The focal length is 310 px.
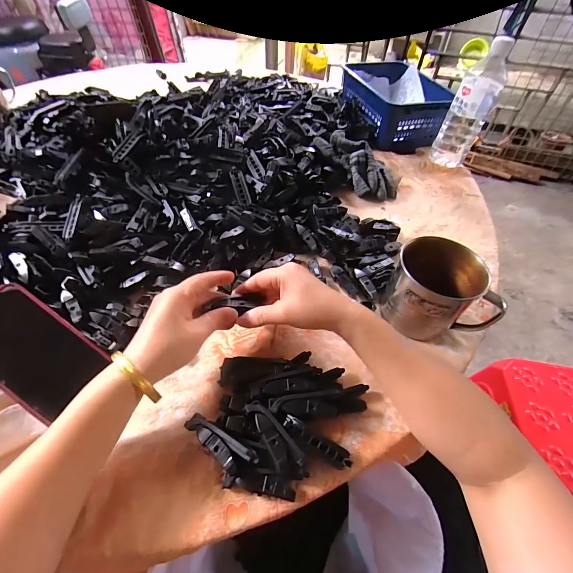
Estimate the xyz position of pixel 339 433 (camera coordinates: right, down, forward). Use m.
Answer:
(0.053, 0.146, 0.304)

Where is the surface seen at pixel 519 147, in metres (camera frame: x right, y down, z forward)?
(1.058, -0.631, 1.384)

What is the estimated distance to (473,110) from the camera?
0.50m

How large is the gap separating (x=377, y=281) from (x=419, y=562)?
337 mm

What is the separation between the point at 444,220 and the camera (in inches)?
19.58

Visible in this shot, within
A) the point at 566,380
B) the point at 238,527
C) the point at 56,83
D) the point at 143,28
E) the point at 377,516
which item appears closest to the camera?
the point at 238,527

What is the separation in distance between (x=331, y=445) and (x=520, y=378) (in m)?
0.59

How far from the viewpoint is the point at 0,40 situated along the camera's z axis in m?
1.42

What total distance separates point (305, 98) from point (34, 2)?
2.08 m

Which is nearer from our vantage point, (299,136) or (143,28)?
(299,136)

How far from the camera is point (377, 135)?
0.61 m

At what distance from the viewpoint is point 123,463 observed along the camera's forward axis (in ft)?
0.90

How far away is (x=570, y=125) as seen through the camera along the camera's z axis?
1.26 m

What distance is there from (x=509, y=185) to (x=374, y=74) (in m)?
1.09

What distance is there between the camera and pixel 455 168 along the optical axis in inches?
22.73

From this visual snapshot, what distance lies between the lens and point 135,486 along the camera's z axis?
26.7 centimetres

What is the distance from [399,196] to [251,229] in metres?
0.28

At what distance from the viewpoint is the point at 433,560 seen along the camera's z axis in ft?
1.18

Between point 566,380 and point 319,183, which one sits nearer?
point 319,183

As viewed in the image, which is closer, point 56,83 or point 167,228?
point 167,228

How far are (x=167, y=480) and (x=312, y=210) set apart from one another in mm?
365

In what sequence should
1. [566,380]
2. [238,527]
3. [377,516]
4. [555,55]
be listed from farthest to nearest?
1. [555,55]
2. [566,380]
3. [377,516]
4. [238,527]

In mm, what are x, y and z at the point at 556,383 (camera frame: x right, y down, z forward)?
(574, 205, 648)
